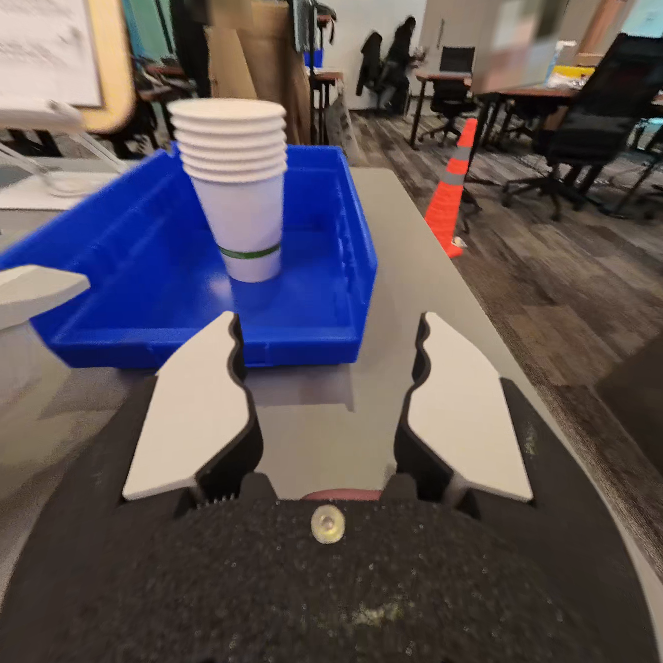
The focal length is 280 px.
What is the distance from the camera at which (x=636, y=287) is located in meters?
1.62

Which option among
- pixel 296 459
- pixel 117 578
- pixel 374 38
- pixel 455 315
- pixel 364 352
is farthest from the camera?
pixel 374 38

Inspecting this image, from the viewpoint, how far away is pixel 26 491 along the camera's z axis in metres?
0.16

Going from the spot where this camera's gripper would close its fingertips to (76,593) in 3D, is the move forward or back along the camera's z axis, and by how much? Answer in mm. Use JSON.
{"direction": "back", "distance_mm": 99}

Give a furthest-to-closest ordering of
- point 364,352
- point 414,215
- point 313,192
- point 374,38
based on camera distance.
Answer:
point 374,38 → point 414,215 → point 313,192 → point 364,352

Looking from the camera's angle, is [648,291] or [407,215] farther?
[648,291]

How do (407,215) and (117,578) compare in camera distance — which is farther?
(407,215)

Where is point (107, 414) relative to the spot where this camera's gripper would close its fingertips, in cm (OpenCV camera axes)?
(-16.0, 6.9, 5.5)

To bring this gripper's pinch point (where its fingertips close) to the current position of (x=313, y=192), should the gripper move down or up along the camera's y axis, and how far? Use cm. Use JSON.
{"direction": "up", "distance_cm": 17.9}

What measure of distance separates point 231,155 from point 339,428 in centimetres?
22.3

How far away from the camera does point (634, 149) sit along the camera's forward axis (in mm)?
3781

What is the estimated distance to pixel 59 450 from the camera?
0.592ft

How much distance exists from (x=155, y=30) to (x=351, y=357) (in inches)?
228.98

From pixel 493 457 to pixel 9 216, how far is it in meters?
0.64

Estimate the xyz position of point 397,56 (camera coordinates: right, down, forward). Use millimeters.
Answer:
(1107, -4585, 4631)

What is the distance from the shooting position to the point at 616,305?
1.50 m

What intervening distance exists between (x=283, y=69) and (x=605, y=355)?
81.36 inches

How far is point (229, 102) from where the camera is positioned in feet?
0.78

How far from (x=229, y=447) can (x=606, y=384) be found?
4.868 feet

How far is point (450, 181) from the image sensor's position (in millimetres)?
1514

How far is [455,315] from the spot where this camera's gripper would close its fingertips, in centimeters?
19.5

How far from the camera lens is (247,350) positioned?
0.19 m

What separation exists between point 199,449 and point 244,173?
0.749ft

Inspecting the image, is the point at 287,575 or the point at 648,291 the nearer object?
the point at 287,575

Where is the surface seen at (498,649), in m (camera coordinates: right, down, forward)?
(0.022, 0.042, 0.037)

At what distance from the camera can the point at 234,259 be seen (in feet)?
0.95

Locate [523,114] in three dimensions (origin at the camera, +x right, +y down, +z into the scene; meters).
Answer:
(2.070, -2.338, 3.001)
